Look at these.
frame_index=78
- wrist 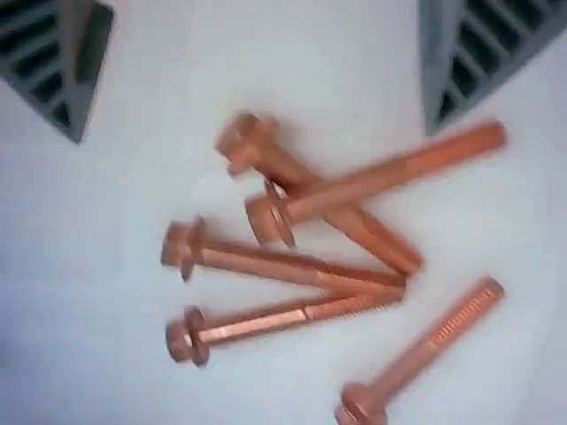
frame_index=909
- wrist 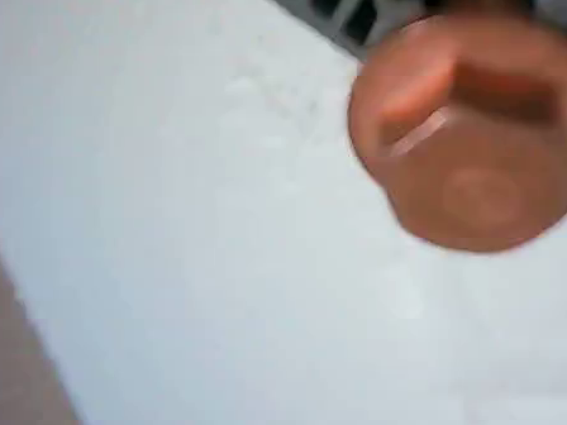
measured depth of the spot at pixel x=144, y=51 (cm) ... 33.6
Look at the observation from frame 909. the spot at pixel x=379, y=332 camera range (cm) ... 31.2
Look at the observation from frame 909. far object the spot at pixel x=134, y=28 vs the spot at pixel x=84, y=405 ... spot at pixel x=134, y=28
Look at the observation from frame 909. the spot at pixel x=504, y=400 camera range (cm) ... 30.6
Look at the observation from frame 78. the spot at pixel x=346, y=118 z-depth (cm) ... 18.0
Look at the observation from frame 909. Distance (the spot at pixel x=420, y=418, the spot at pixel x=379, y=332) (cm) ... 4.8
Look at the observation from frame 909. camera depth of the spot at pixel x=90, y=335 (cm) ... 29.1
